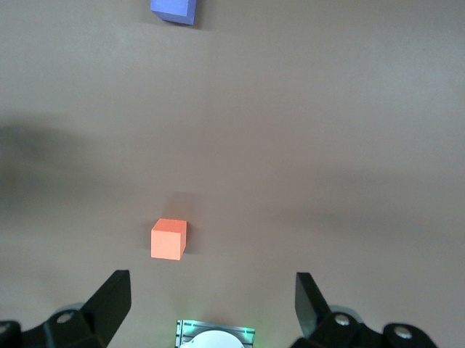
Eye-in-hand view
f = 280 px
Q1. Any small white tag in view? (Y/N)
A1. N

Q2. Find the orange block. Give the pixel, then the depth in inches.
A2. (168, 238), 22 inches

